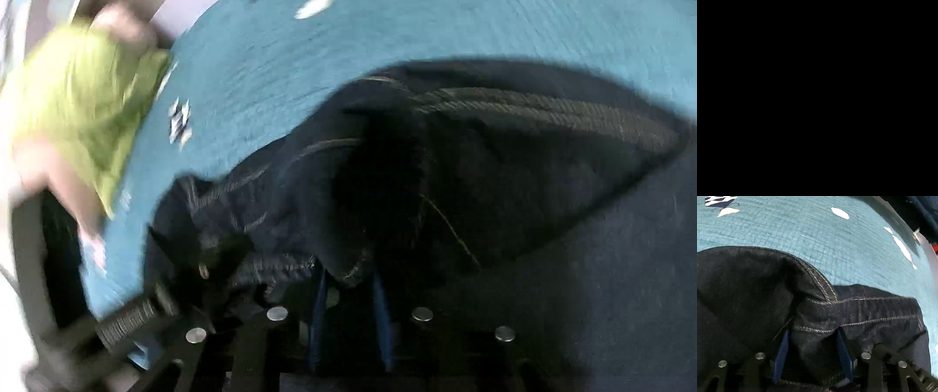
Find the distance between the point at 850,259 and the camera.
202mm.
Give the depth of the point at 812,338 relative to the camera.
114mm.
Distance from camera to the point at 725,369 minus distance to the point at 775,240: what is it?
-100mm.
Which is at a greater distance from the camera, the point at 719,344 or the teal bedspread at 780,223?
The teal bedspread at 780,223.
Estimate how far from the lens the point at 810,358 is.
110mm.
